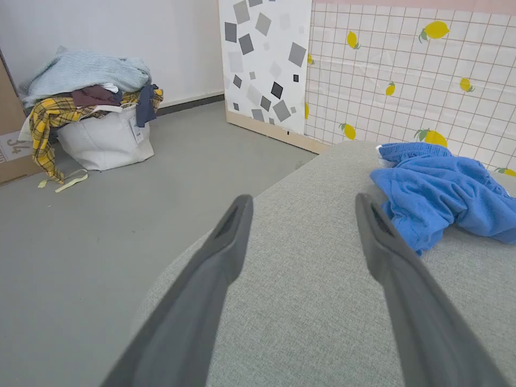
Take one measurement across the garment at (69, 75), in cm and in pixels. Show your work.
Real size ≈ 51.7 cm
Opposite edges: (23, 82), (145, 65)
Size in pixels = √((145 − 23)² + (82 − 65)²) = 123 px
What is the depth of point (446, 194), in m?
0.26
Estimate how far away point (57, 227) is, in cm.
86.7
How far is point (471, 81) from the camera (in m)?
0.80
